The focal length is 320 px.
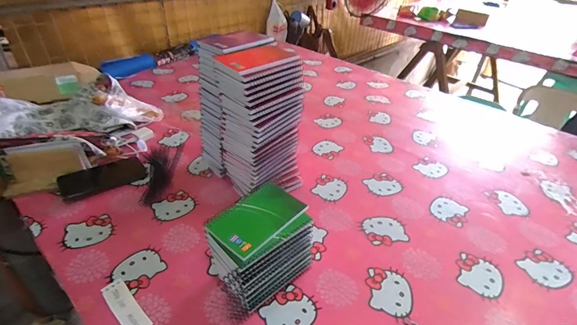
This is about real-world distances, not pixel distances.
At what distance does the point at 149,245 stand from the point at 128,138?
1.218 feet

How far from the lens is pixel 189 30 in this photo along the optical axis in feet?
4.813

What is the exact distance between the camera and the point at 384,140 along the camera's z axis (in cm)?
89.2

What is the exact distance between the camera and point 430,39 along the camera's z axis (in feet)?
6.623

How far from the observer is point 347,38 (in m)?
2.291

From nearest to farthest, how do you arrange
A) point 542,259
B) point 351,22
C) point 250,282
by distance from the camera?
point 250,282 < point 542,259 < point 351,22

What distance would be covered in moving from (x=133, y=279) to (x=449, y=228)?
0.584 m

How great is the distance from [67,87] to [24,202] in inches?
17.55

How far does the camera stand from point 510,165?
82.0cm

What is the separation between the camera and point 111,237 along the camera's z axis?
59.4 cm

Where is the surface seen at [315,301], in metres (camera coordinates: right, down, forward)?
(0.041, 0.217, 0.505)

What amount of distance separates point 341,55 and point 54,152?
2.086m

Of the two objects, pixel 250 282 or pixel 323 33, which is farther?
pixel 323 33

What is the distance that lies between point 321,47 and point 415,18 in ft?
2.569

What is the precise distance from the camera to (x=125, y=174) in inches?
28.13

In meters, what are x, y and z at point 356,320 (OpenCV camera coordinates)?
(0.101, 0.234, 0.482)

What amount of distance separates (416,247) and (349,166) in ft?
0.859

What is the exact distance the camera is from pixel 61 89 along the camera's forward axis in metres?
0.962

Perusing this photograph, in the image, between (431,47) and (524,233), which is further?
(431,47)

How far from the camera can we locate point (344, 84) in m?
1.205

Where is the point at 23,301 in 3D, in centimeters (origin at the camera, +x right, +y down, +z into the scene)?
(-105.1, 55.2, 128.3)

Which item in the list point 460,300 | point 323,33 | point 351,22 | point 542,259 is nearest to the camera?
point 460,300

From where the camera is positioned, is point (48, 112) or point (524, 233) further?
point (48, 112)
